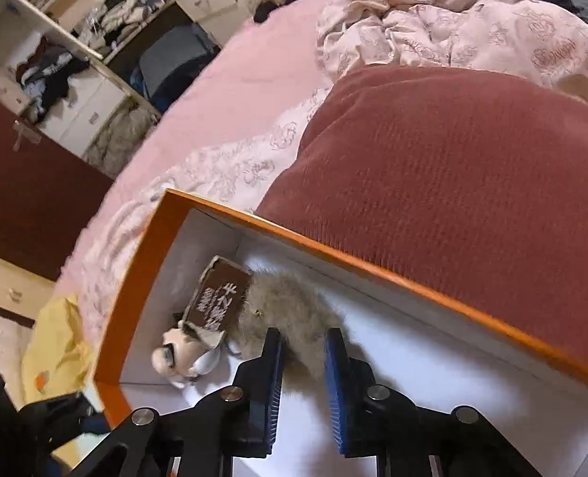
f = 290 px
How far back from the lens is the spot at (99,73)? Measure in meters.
about 1.255 meters
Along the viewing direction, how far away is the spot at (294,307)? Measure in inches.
about 4.8 inches
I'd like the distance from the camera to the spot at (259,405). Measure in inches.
about 2.8 inches
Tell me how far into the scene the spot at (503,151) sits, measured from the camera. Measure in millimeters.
about 111 millimeters
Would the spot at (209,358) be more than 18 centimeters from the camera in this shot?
no
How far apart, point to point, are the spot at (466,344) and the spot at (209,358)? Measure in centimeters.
about 13.0 centimeters
